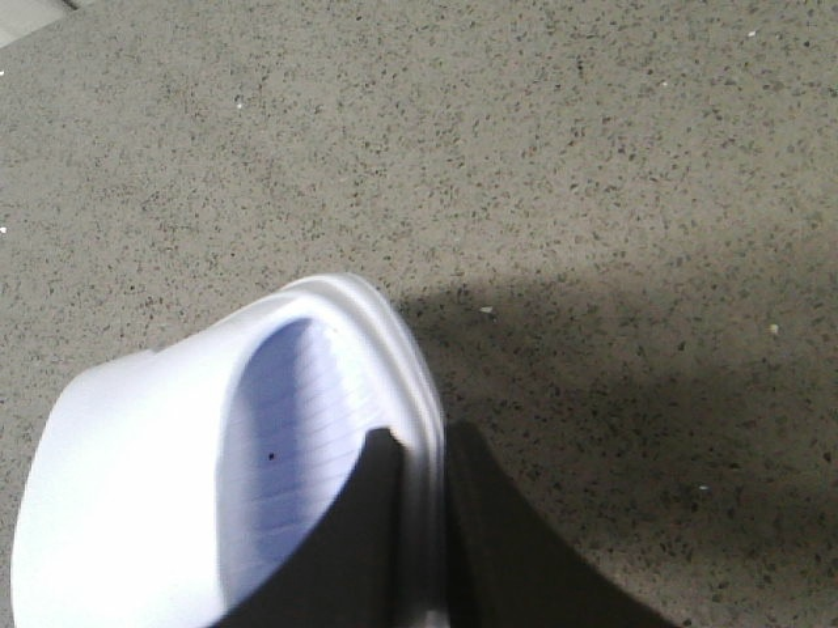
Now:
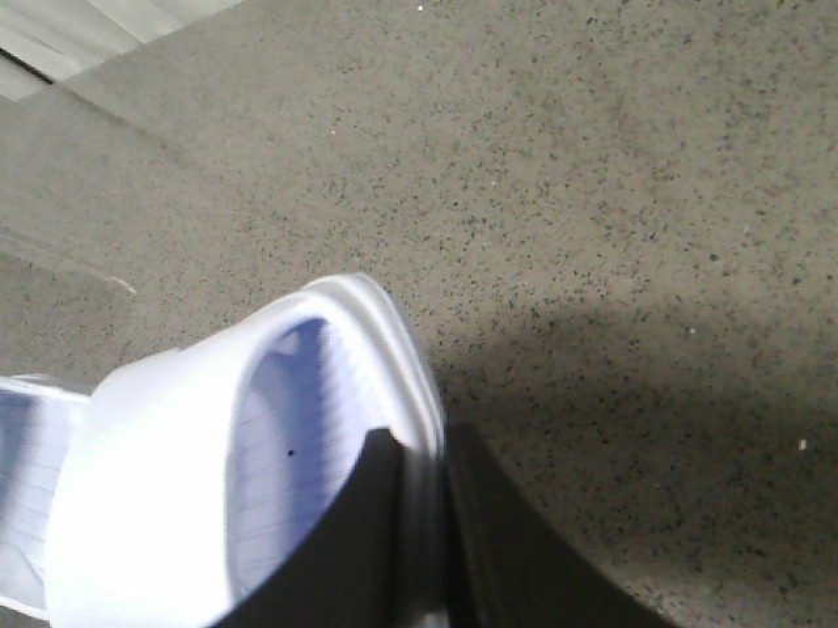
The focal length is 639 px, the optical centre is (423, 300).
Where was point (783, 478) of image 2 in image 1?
hidden
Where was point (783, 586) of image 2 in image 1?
hidden
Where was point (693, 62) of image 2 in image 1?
[323, 130]
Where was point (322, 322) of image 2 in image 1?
moved
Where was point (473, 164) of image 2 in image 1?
[145, 245]
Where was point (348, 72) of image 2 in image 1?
[13, 165]
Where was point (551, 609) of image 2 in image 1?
on the gripper
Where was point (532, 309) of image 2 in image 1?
hidden
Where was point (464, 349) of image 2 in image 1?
hidden
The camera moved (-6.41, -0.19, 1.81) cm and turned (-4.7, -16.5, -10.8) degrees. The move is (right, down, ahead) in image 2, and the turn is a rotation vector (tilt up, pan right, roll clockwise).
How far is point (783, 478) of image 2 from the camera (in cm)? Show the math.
Match in image 1: hidden, so can't triangulate
Depth by eye: about 22.3 cm
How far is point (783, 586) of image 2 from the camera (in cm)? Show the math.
Match in image 1: hidden, so can't triangulate
Depth by eye: about 21.2 cm
